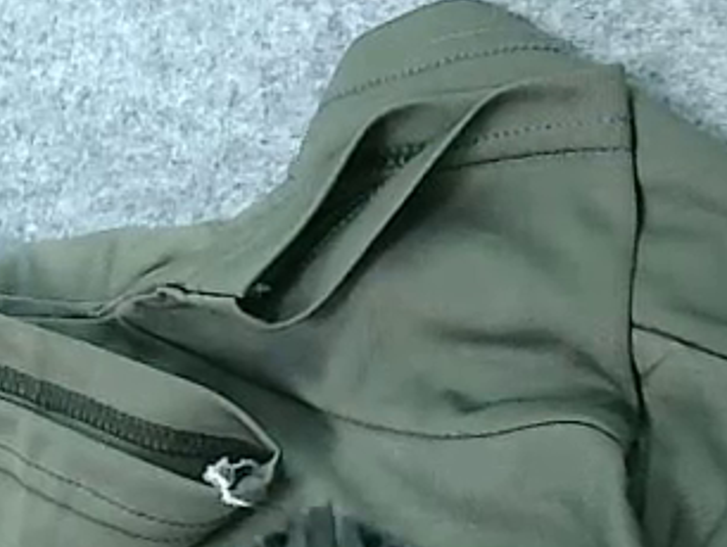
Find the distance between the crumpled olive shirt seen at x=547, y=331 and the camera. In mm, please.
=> 228 millimetres.
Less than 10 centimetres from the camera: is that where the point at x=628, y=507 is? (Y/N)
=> N
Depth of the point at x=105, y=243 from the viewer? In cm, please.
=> About 29.1 centimetres.
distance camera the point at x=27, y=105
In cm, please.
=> About 32.4 centimetres from the camera.
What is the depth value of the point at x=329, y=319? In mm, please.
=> Depth: 251 millimetres.
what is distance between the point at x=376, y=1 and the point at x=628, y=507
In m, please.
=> approx 0.146 metres
